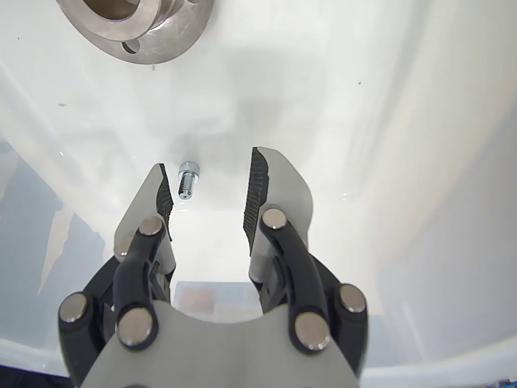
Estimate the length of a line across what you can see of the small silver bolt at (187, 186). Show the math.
True size ≈ 2.3 cm
Edge pixels: (186, 200), (189, 161)
Size in the image = √((189 − 186)² + (200 − 161)²) = 39 px
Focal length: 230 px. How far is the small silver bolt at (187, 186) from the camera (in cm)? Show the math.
Distance = focal length × true size / size in the image = 230 × 2.3 / 39 = 13.6 cm
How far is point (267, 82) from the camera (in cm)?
10.2
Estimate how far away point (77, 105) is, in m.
0.115
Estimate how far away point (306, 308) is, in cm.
6.1
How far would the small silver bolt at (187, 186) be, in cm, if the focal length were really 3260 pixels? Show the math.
Distance = focal length × true size / size in the image = 3260 × 2.3 / 39 = 192.3 cm
